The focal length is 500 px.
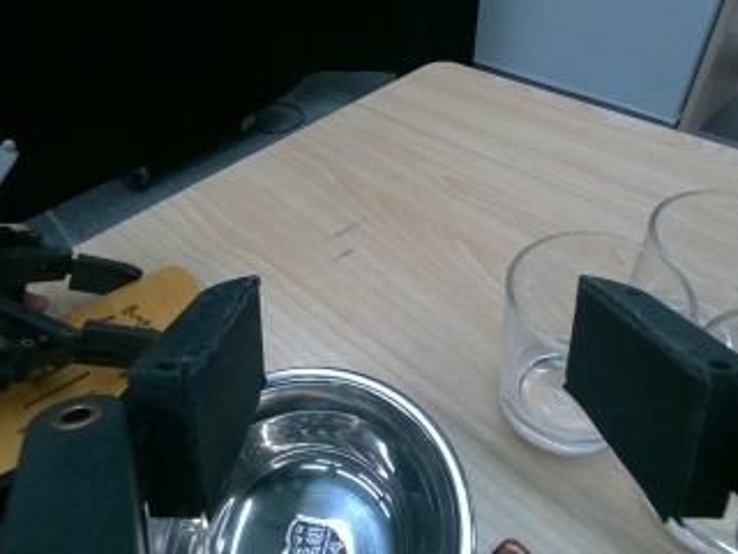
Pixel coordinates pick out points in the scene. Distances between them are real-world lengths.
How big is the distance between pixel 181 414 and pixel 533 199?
358 mm

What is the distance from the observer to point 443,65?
0.564 metres

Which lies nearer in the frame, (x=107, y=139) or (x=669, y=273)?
(x=669, y=273)

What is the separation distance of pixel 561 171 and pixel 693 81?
48.46 inches

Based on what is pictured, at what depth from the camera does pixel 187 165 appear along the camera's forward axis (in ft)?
5.265

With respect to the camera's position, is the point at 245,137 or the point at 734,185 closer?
the point at 734,185

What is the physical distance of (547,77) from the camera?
154.6 cm

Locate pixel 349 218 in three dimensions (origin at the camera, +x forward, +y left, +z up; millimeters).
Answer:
(384, 15, 45)

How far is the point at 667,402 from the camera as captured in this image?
0.236 feet

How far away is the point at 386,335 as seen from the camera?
0.301 meters

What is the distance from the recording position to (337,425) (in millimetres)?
233

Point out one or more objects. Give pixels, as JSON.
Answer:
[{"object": "glass cups", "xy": [538, 356]}]

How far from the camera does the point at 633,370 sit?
8.0 cm

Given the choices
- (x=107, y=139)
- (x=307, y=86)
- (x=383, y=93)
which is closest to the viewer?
(x=383, y=93)

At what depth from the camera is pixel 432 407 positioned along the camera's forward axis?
0.868 ft

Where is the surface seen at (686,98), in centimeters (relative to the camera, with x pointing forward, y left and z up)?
(134.7, -86.6, 48.8)

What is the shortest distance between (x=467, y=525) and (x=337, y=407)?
0.078 m

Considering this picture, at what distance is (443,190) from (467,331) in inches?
5.62
